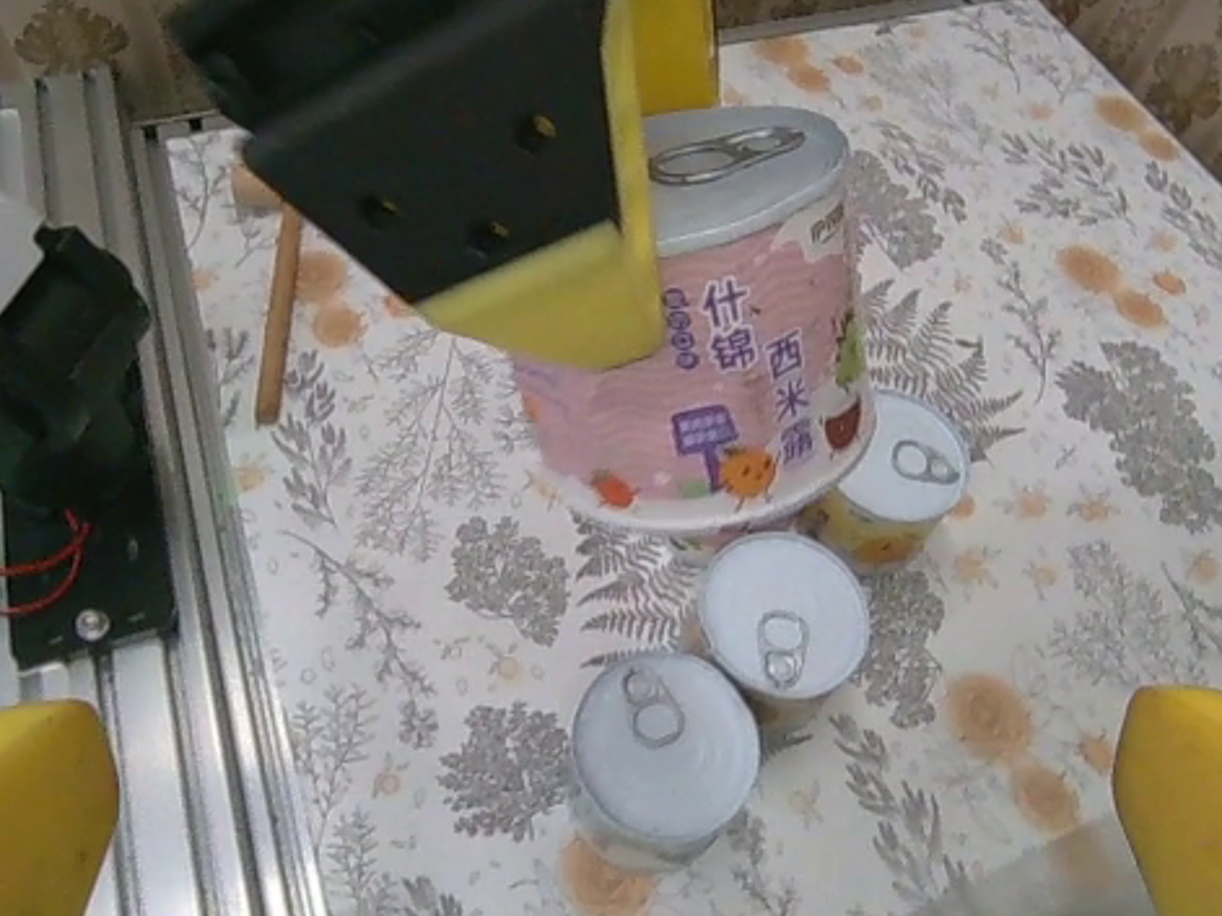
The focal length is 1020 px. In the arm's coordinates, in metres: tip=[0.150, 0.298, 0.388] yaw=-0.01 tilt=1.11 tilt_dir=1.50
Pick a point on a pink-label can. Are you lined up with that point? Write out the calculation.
Pink-label can: at (714, 385)
Spot straight below the gripper: below the image
Offset right in the image ≈ 0.025 m
Offset up in the image ≈ 0.078 m
Image right, in the arm's axes = (cos(yaw), sin(yaw)) = (cos(-0.01), sin(-0.01)) = (1.000, -0.010)
Image up, in the arm's axes = (-sin(yaw), cos(yaw)) = (0.010, 1.000)
Move = offset right × image right + offset up × image up = 0.025 × (1.000, -0.010) + 0.078 × (0.010, 1.000) = (0.026, 0.078) m
Goal = tip + move = (0.150, 0.298) + (0.026, 0.078) = (0.176, 0.376) m
Distance to move = √(0.026² + 0.078²) = 0.082 m
Lined up (within 0.02 m)? 0.082 ≥ 0.02, so no
